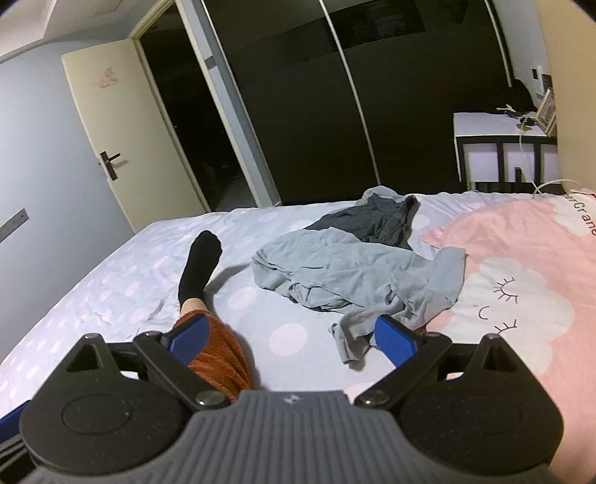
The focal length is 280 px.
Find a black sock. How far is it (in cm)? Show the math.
Location: (199, 268)
Edge pixels: (184, 266), (211, 276)
Span in pixels = sqrt((211 - 184)^2 + (276 - 266)^2) = 29 px
True span: about 7.1 cm
Depth = focal length * true span / span in pixels = 280 * 7.1 / 29 = 68.6 cm
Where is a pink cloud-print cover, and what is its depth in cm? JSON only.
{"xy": [522, 283], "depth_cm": 32.6}
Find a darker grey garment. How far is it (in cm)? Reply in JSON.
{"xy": [376, 220], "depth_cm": 60.9}
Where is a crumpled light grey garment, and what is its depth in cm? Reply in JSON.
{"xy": [358, 276], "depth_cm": 51.8}
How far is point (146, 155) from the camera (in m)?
2.062
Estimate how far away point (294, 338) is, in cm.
47.8
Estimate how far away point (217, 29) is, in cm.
149.6
